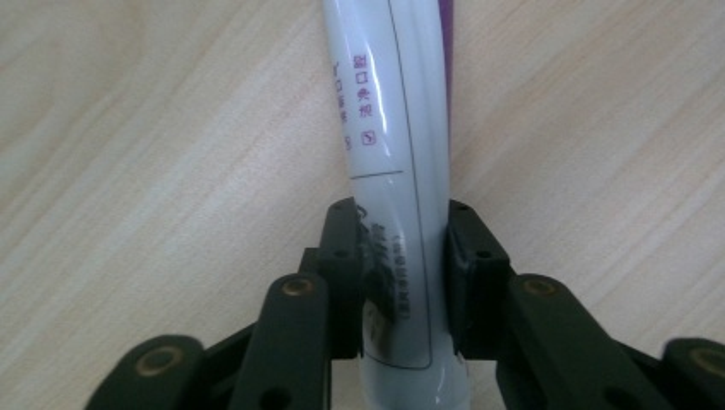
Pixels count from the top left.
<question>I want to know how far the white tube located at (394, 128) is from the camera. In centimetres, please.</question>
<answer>That's 8 centimeters.</answer>
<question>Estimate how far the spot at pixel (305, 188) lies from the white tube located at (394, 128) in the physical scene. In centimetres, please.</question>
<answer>My estimate is 5 centimeters.</answer>
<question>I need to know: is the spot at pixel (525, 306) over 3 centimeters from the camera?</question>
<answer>Yes</answer>
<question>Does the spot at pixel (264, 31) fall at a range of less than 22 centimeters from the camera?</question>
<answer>Yes</answer>
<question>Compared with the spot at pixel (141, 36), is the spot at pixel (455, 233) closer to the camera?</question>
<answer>Yes</answer>
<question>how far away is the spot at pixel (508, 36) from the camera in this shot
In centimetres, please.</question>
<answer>I'd say 12 centimeters.</answer>
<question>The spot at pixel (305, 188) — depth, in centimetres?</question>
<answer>The spot at pixel (305, 188) sits about 12 centimeters away.</answer>
